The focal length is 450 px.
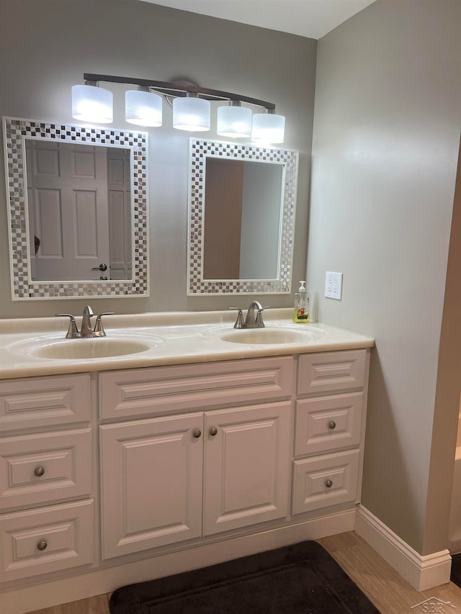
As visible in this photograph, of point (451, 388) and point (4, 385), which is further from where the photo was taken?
point (451, 388)

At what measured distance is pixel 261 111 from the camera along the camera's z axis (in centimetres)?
216

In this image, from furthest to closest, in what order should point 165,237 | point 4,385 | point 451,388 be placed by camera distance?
point 165,237 → point 451,388 → point 4,385

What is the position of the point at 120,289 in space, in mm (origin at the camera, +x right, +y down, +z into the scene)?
(-491, -77, 2021)

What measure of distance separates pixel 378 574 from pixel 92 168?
2002 millimetres

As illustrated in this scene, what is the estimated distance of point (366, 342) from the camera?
1.89m

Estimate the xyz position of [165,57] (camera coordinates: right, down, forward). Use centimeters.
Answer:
(-28, -108, 196)

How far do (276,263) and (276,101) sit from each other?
30.9 inches

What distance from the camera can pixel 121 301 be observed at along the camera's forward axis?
2041 mm

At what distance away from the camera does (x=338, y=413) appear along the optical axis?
191cm

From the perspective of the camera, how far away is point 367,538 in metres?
1.96

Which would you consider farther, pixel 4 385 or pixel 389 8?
pixel 389 8

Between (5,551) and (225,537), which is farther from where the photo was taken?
(225,537)

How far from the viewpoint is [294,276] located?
236cm

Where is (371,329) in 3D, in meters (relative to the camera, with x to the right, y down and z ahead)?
(0.60, 0.10, 1.93)

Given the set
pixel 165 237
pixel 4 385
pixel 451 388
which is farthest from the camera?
pixel 165 237

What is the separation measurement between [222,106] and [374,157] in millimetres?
724

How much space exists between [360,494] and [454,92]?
1.64 metres

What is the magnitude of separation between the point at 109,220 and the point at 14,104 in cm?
56

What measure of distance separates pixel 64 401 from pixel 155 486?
1.50 feet

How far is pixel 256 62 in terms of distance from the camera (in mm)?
2129

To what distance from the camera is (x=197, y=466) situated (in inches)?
65.7

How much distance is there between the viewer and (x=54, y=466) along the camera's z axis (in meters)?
1.48
